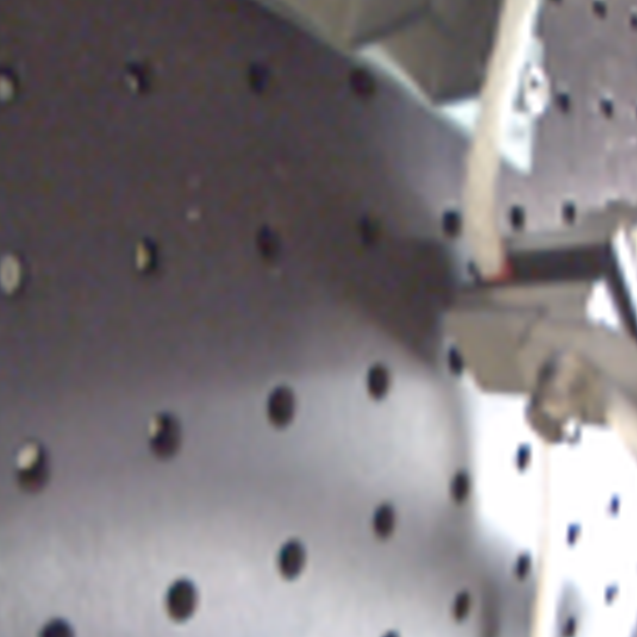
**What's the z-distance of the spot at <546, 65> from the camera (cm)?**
17 centimetres

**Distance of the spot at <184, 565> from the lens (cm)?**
12 centimetres

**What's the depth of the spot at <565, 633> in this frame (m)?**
0.19 metres

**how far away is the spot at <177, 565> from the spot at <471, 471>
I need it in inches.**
3 inches

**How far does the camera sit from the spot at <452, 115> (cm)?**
15 centimetres

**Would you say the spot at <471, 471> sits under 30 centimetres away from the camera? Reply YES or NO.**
YES

